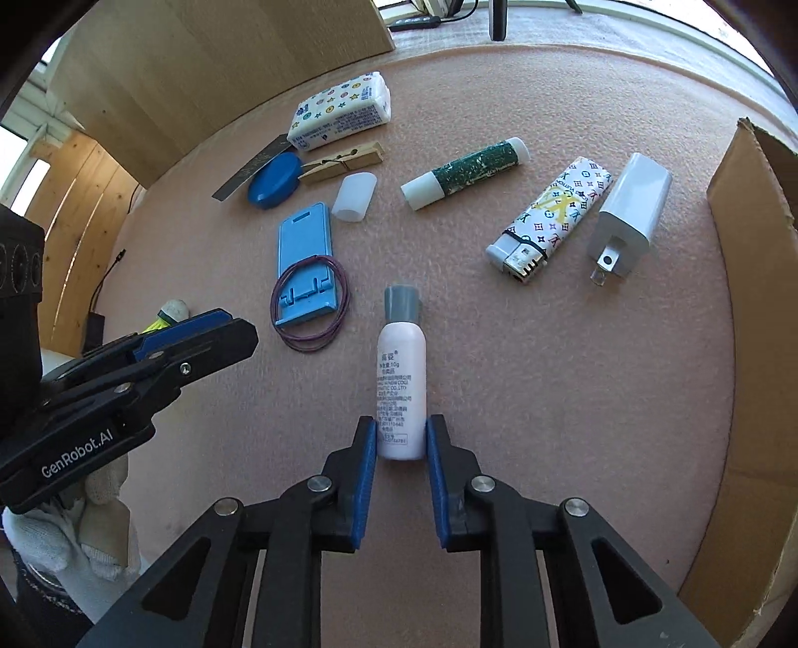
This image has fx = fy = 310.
Query: A horizontal line sweeps up the photo from the bottom edge. Which of the grey cap at (403, 304) or the blue cap at (275, 181) does it touch first?
Result: the grey cap
Query: If you convert top-origin pixel y to y-up coordinates using y' = height - y, which has the larger y', the blue cap at (275, 181) or the grey cap at (403, 304)?
Result: the blue cap
Query: Nudge the patterned lighter a little rightward in the picture: are the blue cap at (275, 181) and the patterned lighter then closer together or further apart?
Result: further apart
Query: Which would a tape measure from the camera show a bigger reading for, the patterned lighter or the blue cap at (275, 181)?
Result: the blue cap
Query: Would a robot that believes the blue cap at (275, 181) is further right than the patterned lighter in this view be mistaken?
Result: yes
